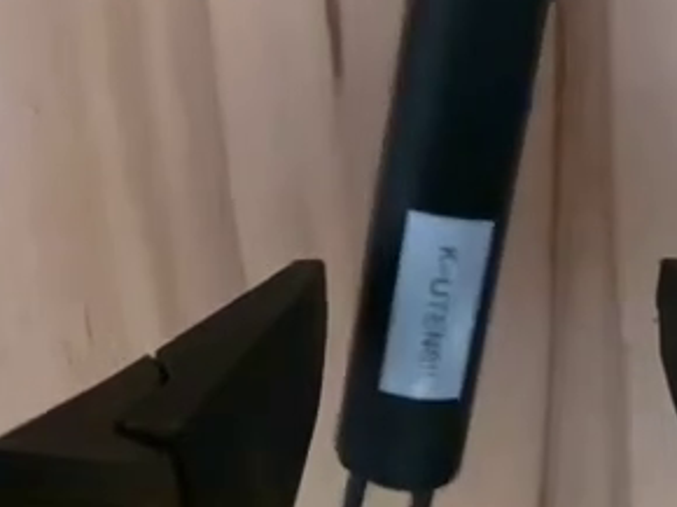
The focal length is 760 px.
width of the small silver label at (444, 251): 0.012 metres
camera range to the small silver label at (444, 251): 0.104 metres
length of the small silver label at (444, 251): 0.027 metres
